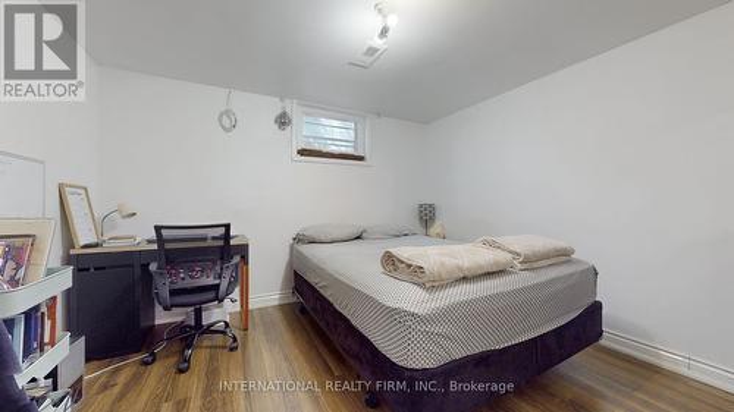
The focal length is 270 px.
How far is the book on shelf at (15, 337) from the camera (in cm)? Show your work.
Edges: (14, 316), (21, 360)
Actual size ≈ 14.6 cm
Size in pixels = √((21 − 14)² + (360 − 316)²) = 45 px
Distance from the camera = focal length × actual size / size in pixels = 270 × 14.6 / 45 = 87.6 cm
